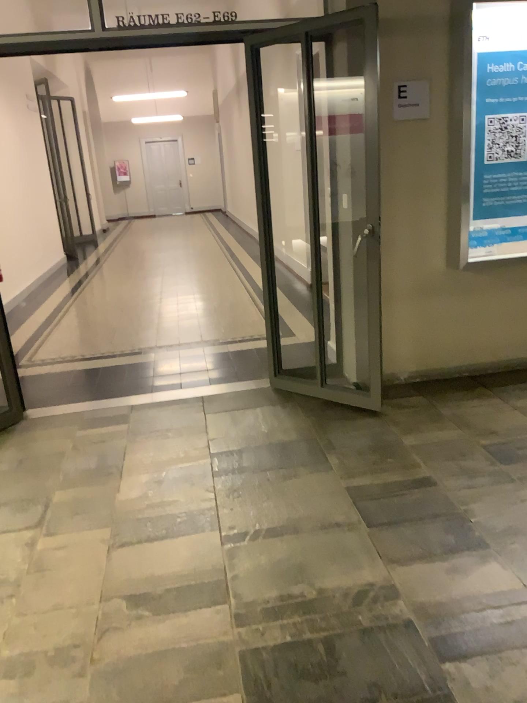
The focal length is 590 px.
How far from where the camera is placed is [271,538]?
2383mm

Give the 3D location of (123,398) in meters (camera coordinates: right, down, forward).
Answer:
(-0.93, 0.37, 3.94)

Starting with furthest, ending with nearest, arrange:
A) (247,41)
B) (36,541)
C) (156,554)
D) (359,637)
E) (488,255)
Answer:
(488,255), (247,41), (36,541), (156,554), (359,637)

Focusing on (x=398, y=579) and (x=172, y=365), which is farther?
(x=172, y=365)

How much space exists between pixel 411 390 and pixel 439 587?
185 centimetres

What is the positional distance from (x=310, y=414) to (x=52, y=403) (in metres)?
1.74

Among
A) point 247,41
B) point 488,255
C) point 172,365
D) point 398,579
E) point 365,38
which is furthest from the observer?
point 172,365

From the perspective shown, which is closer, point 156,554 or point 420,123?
point 156,554

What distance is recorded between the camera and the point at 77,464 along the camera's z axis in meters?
3.11

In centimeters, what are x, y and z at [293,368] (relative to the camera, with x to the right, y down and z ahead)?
(22, 17, 408)

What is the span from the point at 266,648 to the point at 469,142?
289 cm

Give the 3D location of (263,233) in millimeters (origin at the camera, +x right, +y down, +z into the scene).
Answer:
(7, -669, 3551)

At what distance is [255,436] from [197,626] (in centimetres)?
140

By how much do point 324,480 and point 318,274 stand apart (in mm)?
1242

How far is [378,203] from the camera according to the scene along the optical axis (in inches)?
136

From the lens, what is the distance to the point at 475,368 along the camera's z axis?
386 centimetres

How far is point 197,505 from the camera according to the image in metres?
2.65

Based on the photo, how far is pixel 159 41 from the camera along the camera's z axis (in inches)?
129

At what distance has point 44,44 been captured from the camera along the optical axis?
3207mm

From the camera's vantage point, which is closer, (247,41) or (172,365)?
(247,41)

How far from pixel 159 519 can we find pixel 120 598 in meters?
0.49

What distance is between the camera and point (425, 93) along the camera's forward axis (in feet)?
10.9

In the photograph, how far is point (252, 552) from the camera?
7.57ft
